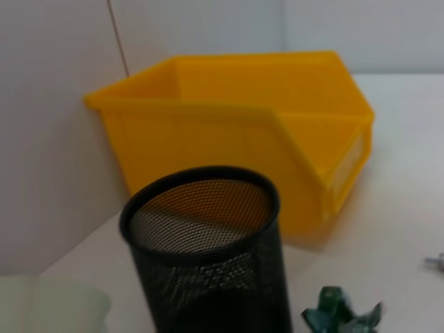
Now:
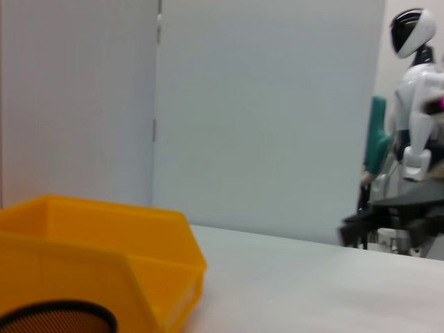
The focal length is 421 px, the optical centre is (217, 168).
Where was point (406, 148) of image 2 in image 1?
out of view
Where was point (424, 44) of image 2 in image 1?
out of view
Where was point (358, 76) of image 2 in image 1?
out of view
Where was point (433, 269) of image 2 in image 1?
out of view
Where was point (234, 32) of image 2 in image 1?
out of view
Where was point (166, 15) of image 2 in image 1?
out of view
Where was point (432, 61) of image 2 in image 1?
out of view
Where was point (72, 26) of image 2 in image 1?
out of view
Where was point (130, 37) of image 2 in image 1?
out of view
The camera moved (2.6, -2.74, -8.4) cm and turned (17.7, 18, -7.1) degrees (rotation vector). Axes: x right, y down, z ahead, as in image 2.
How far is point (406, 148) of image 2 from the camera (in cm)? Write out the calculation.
Same point in image 1: out of view, so can't triangulate
Estimated depth ~ 173.3 cm
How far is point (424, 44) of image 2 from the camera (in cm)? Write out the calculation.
Same point in image 1: out of view, so can't triangulate
Estimated depth ~ 182.2 cm
